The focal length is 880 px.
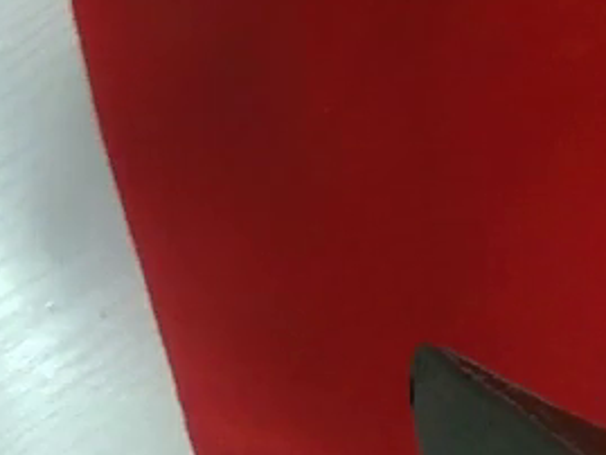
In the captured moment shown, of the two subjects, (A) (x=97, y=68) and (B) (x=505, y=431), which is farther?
(A) (x=97, y=68)

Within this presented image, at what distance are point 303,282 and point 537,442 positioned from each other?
9.5cm

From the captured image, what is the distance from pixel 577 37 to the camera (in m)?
0.191

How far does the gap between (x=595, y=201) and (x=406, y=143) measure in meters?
0.043

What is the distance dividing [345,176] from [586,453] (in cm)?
9.9

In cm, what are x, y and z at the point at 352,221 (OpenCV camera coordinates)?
(1.0, -0.1, 19.4)

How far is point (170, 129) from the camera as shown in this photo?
18.4 cm

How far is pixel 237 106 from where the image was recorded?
7.25 inches

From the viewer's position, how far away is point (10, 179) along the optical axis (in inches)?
7.45

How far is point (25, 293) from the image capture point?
0.196m

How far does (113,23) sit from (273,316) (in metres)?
0.072

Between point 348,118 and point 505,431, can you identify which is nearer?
point 505,431

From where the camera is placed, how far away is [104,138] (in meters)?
0.183

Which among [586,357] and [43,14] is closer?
[43,14]

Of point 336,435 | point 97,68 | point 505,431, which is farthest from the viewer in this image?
point 336,435

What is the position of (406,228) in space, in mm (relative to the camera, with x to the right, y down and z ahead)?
(22, 0, 195)

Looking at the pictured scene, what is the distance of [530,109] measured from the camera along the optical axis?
0.633 ft

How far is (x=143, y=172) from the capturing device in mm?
185

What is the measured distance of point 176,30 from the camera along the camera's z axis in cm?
17.8

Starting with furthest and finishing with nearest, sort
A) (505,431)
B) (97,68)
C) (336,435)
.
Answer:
(336,435) > (97,68) > (505,431)

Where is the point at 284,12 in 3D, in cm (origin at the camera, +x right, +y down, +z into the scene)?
(-0.4, -4.3, 18.1)

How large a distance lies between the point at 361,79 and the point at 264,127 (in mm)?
22

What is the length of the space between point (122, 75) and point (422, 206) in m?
0.069
